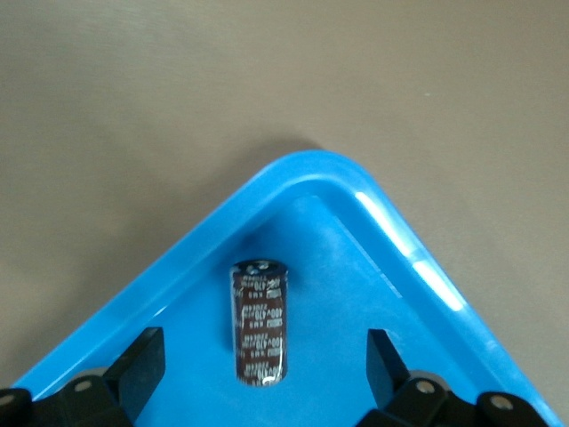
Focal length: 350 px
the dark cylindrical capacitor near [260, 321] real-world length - 65 millimetres.
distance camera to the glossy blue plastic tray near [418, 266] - 170 millimetres.
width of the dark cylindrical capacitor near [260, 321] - 27 millimetres.
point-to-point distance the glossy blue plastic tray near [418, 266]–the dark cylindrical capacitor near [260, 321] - 82 millimetres.
